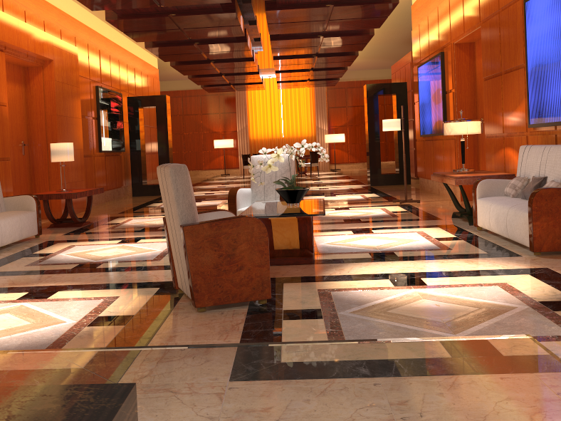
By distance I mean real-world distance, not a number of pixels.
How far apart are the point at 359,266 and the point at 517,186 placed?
7.52 feet

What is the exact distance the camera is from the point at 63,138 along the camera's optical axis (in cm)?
1097

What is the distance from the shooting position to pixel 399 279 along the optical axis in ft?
15.9

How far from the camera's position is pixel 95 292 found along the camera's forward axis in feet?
15.8

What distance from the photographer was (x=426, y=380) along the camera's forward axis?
79 cm

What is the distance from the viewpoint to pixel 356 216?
30.3 feet

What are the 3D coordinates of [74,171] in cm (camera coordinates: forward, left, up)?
(1149, 381, 72)

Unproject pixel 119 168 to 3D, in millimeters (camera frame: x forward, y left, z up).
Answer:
(15133, 3916, 1017)

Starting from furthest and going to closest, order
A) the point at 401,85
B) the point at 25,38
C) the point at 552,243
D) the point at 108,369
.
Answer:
the point at 401,85 → the point at 25,38 → the point at 552,243 → the point at 108,369

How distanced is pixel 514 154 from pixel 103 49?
386 inches

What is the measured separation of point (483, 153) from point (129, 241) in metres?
5.97

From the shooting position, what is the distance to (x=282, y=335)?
356 centimetres

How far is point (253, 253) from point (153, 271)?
1760 millimetres

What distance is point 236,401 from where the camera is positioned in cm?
74

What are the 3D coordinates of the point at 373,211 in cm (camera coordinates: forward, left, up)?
(979, -142, -1)

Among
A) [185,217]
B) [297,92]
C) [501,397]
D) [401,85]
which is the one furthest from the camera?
[297,92]

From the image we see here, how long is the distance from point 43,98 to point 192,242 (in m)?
7.77

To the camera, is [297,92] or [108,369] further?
[297,92]

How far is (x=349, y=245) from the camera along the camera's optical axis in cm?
658

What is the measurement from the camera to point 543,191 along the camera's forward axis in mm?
5477

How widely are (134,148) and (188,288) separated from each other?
1185 centimetres

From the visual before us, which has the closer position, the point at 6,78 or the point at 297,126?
the point at 6,78

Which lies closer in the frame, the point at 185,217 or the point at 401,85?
the point at 185,217
